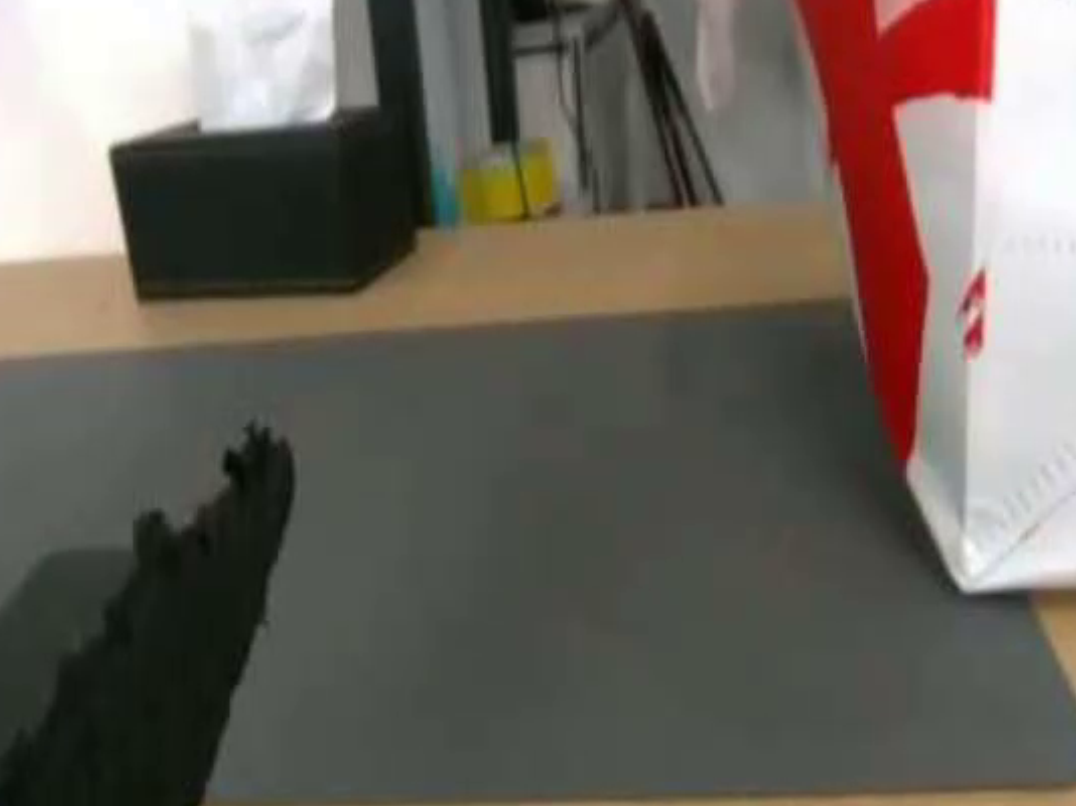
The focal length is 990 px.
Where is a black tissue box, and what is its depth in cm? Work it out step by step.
Location: (264, 210)
Edge pixels: (122, 220), (411, 194)
Size in the image = sqrt((411 - 122)^2 + (220 - 194)^2) = 290 px
Real size ≈ 22.7 cm
Depth = focal length * real size / size in the image = 990 * 22.7 / 290 = 77.5 cm
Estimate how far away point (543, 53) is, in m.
1.950
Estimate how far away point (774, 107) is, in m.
3.102
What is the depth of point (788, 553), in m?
0.408
